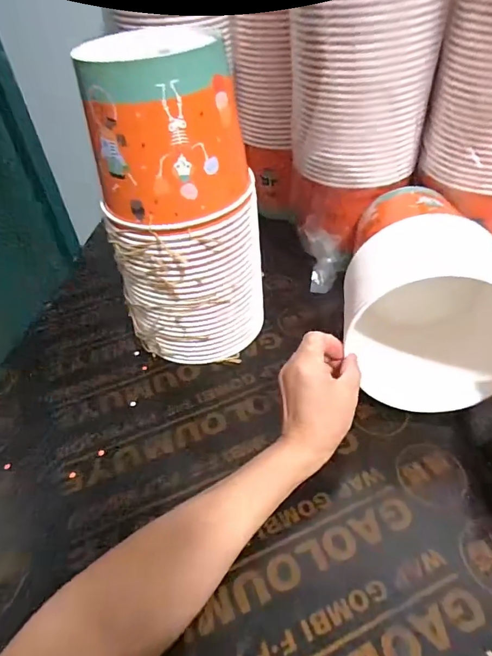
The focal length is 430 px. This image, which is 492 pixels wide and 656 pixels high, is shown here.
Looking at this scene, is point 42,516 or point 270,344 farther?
point 270,344

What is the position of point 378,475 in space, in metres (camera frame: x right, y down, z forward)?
(0.129, 0.143, 0.423)

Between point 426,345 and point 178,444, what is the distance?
1.138ft

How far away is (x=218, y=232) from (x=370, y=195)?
0.258 metres

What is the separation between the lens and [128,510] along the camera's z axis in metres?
0.417

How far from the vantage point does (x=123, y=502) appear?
1.386ft

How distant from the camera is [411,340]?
57.9cm

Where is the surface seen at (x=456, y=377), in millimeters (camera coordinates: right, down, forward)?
(221, 51, 455)

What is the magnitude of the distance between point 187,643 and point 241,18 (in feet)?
2.367

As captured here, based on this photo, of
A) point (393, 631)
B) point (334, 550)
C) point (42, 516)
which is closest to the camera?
point (393, 631)

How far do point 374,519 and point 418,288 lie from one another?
281 mm

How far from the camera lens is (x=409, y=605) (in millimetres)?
341

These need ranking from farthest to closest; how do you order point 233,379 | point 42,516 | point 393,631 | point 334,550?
point 233,379
point 42,516
point 334,550
point 393,631

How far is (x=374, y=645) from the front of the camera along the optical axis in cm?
32.5

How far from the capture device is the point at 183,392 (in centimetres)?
51.2

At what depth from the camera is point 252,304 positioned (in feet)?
1.844

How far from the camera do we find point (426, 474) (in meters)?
0.422

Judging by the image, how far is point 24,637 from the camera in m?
0.269

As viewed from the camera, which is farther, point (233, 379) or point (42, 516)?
point (233, 379)

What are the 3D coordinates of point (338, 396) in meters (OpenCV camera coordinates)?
(0.082, 0.060, 0.386)

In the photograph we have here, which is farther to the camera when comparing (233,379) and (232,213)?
(233,379)

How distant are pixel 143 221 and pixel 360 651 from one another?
397mm

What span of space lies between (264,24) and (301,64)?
0.143m
